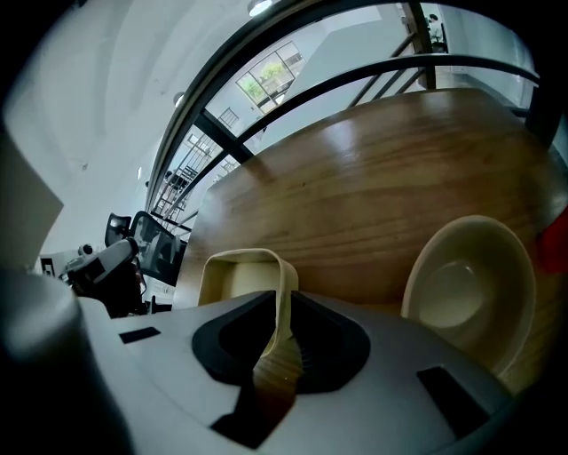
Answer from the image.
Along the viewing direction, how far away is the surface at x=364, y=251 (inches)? 5.3 inches
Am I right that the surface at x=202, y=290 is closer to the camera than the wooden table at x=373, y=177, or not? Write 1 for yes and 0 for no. 0
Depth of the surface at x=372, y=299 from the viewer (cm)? 11.0 centimetres
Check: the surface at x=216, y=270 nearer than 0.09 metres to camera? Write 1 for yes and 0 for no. 0
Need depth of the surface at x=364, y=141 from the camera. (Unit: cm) 18.6 centimetres
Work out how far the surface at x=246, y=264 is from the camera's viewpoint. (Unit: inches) 7.8 inches
